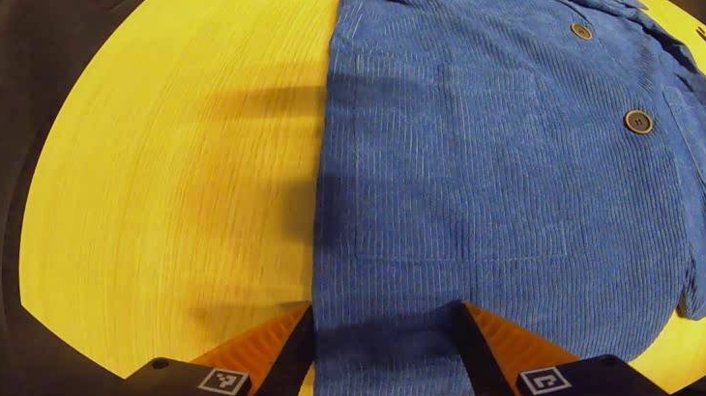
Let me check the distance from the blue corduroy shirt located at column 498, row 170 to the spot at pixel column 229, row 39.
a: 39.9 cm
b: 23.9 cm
b: 23.9 cm
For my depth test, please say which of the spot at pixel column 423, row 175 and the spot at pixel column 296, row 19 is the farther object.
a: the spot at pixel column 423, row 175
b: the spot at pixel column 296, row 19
b: the spot at pixel column 296, row 19
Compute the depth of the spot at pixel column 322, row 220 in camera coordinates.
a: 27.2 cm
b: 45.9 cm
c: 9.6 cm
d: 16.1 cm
d: 16.1 cm
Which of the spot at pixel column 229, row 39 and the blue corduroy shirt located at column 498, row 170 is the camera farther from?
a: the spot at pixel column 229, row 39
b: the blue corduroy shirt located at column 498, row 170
a: the spot at pixel column 229, row 39
